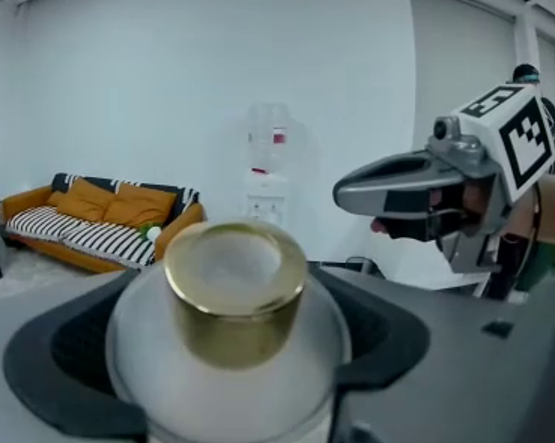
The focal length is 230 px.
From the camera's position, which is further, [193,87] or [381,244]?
[381,244]

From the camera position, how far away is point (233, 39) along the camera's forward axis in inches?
53.38

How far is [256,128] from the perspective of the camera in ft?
4.607

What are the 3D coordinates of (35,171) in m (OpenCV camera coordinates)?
(-2.822, -0.400, 1.711)

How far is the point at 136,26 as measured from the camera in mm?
1222

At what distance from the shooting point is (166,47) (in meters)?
1.334

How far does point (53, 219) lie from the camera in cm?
139.6

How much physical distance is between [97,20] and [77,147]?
1346 mm

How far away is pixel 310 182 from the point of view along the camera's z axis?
183.1 cm

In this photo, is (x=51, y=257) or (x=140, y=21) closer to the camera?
(x=140, y=21)

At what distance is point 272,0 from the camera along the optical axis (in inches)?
48.78

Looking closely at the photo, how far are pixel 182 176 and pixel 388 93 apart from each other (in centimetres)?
182.7

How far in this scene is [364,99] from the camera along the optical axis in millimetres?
1586

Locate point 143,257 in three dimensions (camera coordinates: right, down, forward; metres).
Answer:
(-0.827, 0.267, 1.310)

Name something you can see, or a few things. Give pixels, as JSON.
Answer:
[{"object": "gold lid", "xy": [233, 286]}]

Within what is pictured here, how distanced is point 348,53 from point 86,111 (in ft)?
8.006

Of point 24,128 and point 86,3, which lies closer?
point 86,3

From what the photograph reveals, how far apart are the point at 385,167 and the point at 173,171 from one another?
1.858 metres
